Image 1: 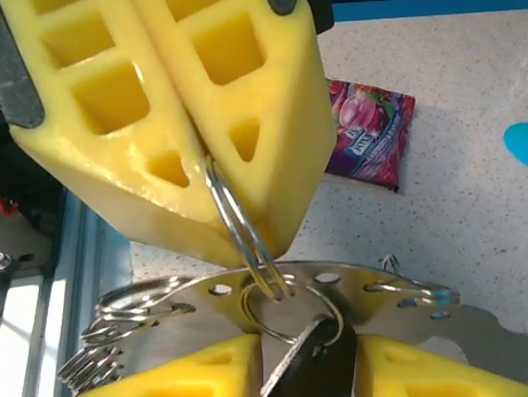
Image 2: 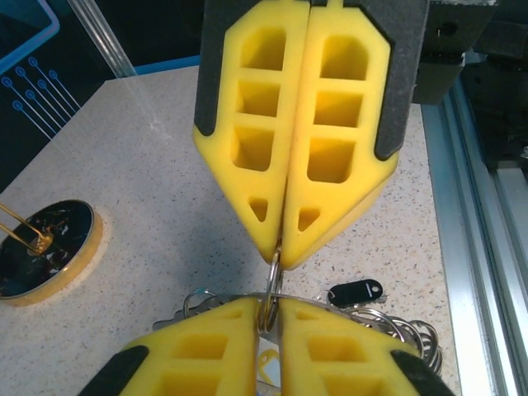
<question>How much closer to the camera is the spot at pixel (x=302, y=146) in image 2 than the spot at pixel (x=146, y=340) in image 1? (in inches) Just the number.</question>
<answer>1.1</answer>
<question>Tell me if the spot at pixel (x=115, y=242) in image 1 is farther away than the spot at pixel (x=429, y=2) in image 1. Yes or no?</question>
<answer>No.</answer>
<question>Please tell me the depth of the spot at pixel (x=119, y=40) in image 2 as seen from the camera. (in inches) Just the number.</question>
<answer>31.0</answer>
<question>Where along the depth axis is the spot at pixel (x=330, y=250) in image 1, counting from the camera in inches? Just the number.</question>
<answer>14.1</answer>
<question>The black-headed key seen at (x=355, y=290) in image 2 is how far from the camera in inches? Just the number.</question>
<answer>11.3</answer>
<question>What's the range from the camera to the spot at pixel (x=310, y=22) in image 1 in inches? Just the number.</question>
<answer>2.8</answer>
